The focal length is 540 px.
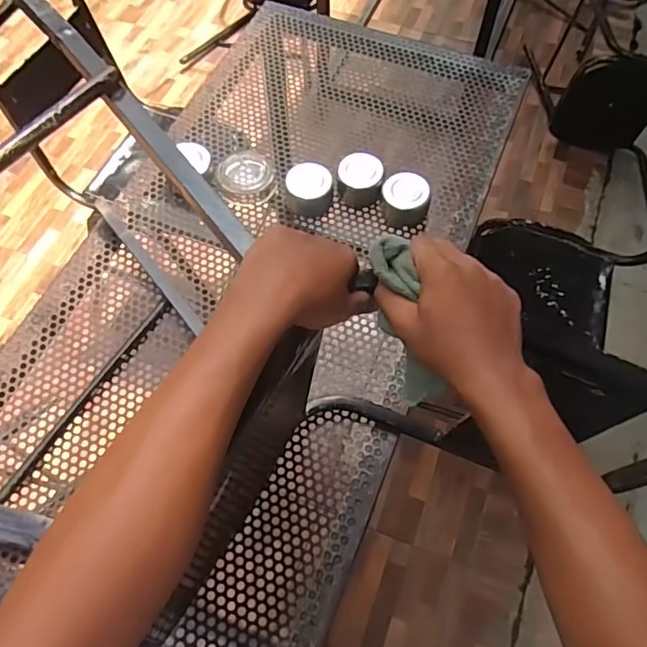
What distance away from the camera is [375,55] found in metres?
1.970

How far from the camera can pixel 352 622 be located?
1.308 meters

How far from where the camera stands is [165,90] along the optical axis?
7.093 feet

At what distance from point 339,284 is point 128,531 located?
8.42 inches

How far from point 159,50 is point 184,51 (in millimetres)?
106

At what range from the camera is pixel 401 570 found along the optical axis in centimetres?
137.6

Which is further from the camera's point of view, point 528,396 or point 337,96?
point 337,96

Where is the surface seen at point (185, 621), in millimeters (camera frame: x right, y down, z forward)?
(-166, 359, 650)

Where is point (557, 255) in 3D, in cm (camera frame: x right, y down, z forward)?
(51.2, -15.0, 117.8)

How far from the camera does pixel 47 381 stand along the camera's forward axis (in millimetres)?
803

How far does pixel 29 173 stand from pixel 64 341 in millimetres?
1420

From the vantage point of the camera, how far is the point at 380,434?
745 millimetres

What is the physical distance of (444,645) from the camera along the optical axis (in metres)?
1.307

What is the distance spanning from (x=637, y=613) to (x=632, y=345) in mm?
1439

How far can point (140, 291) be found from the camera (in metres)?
0.855

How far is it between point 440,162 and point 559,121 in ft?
1.444

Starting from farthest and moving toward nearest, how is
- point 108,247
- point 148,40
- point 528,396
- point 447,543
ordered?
point 148,40 → point 447,543 → point 108,247 → point 528,396

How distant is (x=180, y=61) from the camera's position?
7.303 ft

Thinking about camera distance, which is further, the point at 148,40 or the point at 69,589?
the point at 148,40

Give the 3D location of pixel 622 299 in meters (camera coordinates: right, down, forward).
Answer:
(0.926, -0.074, 1.668)

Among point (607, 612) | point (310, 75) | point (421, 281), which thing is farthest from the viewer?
point (310, 75)

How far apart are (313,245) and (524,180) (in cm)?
169.4

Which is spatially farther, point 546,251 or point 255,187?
point 546,251
